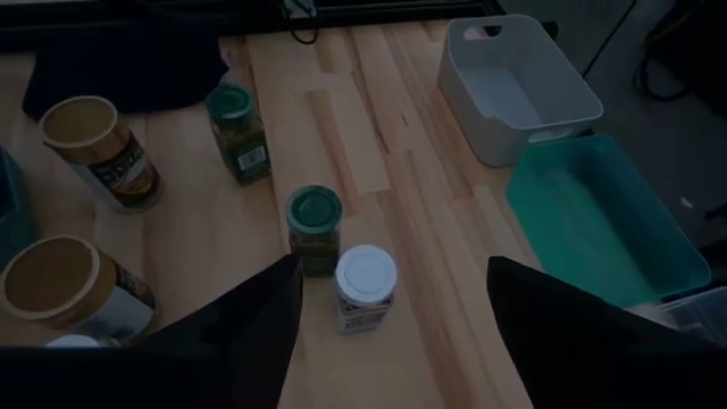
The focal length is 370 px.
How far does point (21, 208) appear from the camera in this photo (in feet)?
1.117

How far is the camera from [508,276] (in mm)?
93

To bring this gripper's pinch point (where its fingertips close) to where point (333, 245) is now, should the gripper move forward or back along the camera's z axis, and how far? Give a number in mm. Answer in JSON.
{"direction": "forward", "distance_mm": 205}

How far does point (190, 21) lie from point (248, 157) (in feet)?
0.825

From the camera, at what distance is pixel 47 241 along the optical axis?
251mm

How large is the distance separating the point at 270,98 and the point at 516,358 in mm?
472

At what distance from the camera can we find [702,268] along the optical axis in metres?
0.353

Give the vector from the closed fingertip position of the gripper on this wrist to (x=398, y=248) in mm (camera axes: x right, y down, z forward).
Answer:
(25, 27, 293)

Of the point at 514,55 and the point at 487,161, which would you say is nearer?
the point at 487,161

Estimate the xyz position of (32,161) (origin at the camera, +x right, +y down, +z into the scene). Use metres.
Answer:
(-0.371, -0.049, 0.409)

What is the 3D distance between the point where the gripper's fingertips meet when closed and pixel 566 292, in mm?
44

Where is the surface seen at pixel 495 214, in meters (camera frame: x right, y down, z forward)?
(0.155, 0.009, 0.439)

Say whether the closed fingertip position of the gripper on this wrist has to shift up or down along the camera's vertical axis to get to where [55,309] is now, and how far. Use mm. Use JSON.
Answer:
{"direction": "down", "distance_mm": 46}

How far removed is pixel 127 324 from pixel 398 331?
23.3 cm

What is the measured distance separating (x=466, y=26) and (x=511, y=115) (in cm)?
13.6

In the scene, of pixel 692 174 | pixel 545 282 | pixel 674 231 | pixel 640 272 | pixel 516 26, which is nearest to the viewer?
pixel 545 282

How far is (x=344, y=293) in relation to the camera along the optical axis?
26.6 centimetres

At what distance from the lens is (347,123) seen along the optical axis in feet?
1.593

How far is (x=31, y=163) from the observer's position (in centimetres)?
40.8

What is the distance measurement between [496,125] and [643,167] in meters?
1.673

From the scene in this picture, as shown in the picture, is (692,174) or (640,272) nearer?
(640,272)

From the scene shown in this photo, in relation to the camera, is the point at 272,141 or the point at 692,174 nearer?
the point at 272,141

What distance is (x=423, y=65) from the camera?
0.562 metres

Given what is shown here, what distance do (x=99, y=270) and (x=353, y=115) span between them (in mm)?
338

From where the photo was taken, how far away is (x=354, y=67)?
54.3 cm

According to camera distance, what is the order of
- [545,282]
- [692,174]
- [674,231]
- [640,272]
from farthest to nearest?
[692,174] > [640,272] > [674,231] > [545,282]

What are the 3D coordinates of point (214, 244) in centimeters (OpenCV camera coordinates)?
(-15.6, 4.0, 38.1)
